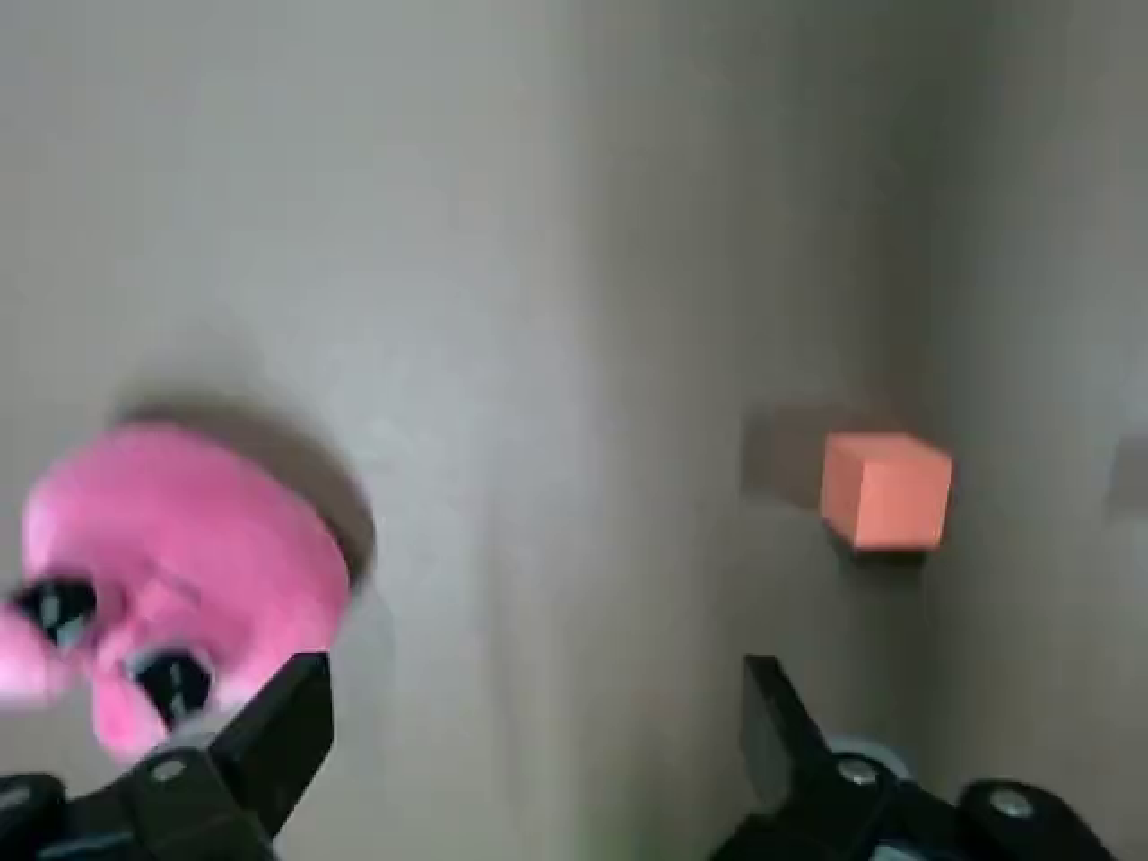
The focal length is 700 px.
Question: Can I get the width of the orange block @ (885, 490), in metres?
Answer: 0.086m.

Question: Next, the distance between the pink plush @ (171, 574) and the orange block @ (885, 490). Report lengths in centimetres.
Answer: 43.3cm.

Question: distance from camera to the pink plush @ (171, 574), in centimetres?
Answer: 37.7cm.

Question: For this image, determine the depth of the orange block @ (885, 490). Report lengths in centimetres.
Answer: 45.6cm.

